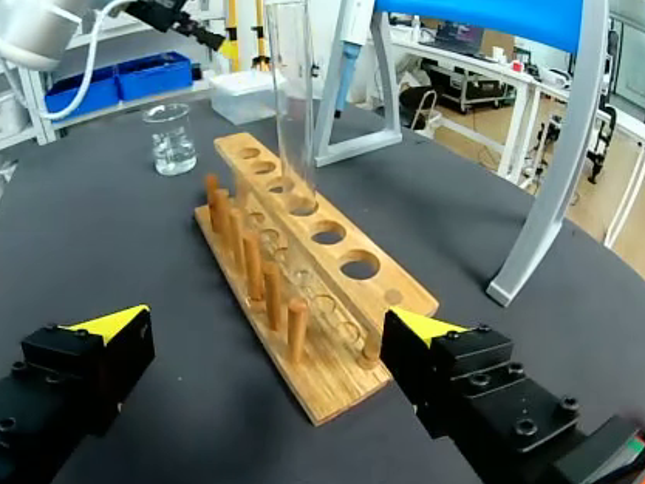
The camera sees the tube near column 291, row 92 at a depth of 15.3cm.
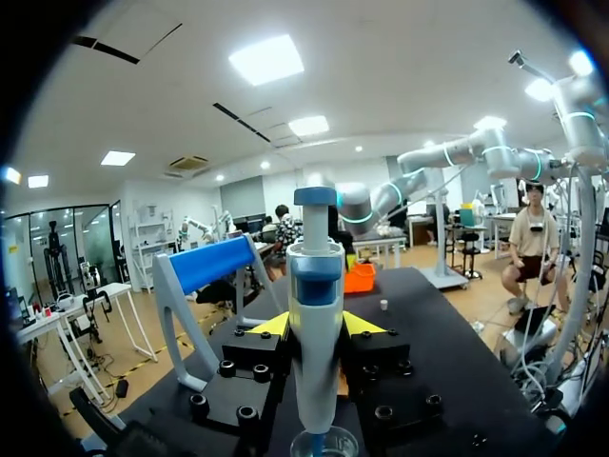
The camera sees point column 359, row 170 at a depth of 532.1cm.
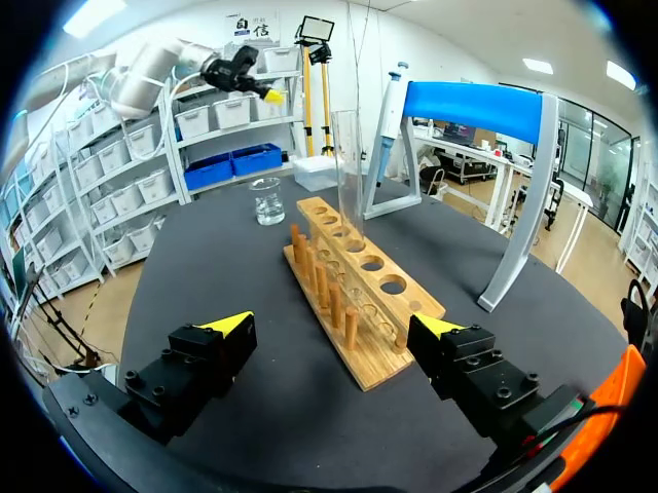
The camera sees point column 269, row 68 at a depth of 130.2cm.
